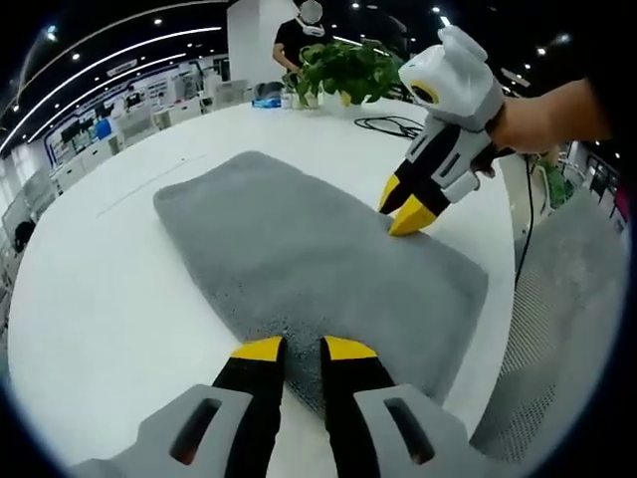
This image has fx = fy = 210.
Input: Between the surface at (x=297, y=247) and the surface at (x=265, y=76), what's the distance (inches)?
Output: 145.1 inches
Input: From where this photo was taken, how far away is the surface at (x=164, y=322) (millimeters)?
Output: 134 millimeters
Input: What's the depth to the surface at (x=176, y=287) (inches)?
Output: 6.3 inches
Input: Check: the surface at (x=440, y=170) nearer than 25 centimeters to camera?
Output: yes
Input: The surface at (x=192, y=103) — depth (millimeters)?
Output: 1884 millimeters
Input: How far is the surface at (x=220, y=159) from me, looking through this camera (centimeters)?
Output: 34.8 centimeters
